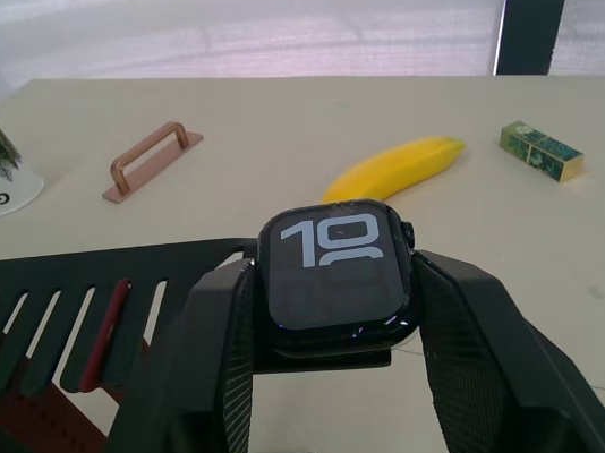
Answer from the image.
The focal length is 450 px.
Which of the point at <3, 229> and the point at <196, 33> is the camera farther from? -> The point at <196, 33>.
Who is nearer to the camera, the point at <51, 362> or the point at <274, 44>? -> The point at <51, 362>.
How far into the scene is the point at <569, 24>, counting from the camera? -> Approx. 61 centimeters.
